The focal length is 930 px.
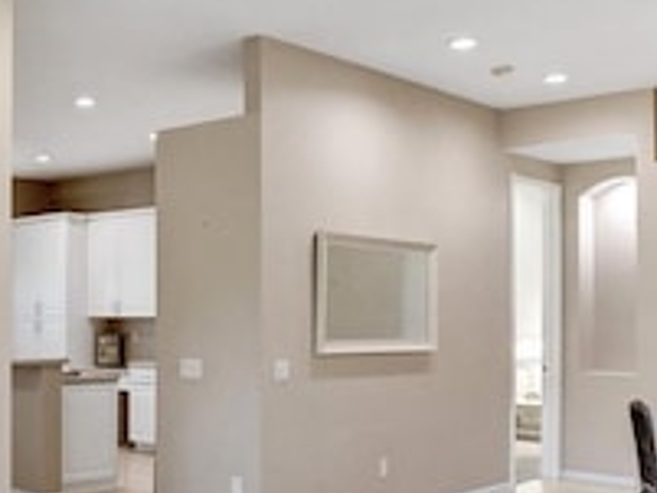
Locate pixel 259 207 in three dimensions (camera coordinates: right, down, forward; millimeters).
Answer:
(-429, -229, 5531)

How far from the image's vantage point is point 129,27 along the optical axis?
5.29m

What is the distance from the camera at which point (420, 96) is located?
704 cm

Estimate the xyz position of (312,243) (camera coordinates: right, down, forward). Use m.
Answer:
(-0.14, -0.02, 5.91)

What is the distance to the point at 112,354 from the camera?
10.3 metres

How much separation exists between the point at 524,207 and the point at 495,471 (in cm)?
290

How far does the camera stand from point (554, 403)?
28.3ft

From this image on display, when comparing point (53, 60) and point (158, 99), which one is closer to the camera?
point (53, 60)

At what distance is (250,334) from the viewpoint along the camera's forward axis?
18.1 ft

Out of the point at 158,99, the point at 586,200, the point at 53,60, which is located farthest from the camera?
the point at 586,200

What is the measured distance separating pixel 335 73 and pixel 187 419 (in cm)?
239

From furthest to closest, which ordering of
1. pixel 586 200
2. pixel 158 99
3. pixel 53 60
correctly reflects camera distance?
1. pixel 586 200
2. pixel 158 99
3. pixel 53 60

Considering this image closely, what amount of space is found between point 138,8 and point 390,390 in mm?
3095

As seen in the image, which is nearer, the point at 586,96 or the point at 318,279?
the point at 318,279

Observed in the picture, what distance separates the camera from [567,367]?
339 inches

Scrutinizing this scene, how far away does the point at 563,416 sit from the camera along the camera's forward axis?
8611 millimetres

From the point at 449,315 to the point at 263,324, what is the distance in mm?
2116

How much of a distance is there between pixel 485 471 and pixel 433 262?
179 centimetres

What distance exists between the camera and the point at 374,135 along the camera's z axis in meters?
6.53

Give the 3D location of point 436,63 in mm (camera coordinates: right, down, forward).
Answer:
(617, -1173, 6489)

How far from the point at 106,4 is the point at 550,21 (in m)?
2.47

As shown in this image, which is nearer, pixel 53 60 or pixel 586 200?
pixel 53 60

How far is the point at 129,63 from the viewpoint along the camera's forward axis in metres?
6.06
